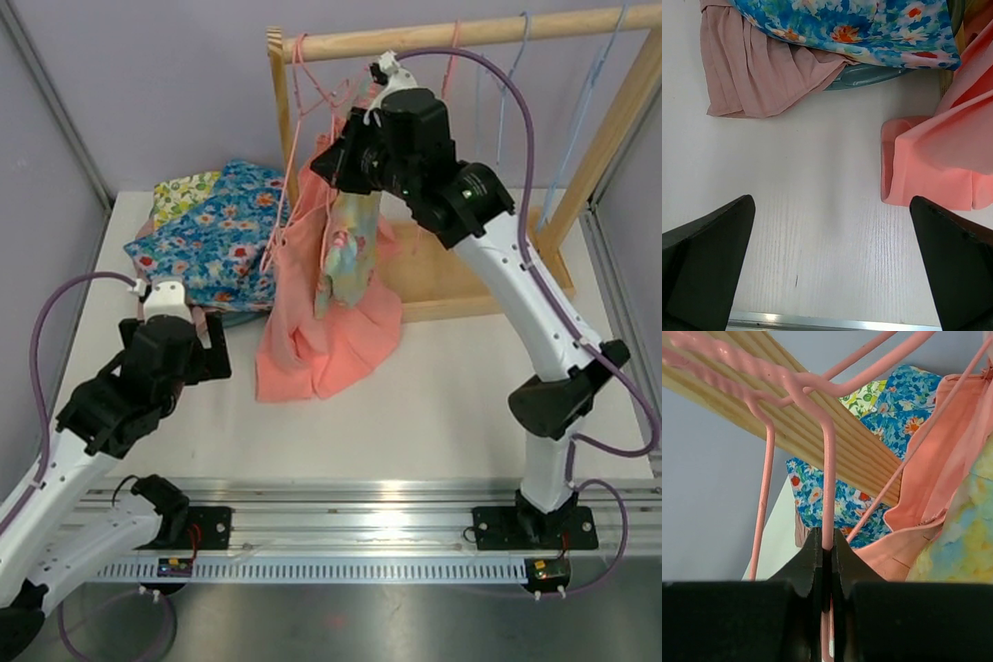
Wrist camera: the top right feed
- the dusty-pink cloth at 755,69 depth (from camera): 0.282 meters.
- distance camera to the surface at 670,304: 0.076 meters.
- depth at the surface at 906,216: 0.348 meters.
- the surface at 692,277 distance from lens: 0.087 meters.
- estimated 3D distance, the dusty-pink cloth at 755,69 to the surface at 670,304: 0.251 meters.
